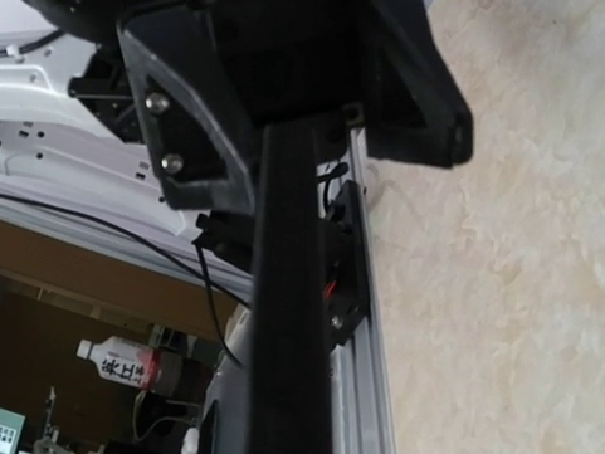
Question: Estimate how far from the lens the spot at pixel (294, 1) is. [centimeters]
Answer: ~20.7 centimeters

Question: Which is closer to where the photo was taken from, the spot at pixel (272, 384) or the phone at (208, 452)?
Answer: The spot at pixel (272, 384)

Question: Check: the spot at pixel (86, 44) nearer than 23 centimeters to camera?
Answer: Nope

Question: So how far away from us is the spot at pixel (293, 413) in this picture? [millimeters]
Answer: ~82 millimeters

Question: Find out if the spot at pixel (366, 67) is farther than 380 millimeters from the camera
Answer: Nope

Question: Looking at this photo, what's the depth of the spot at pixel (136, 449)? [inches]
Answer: ~133.1 inches

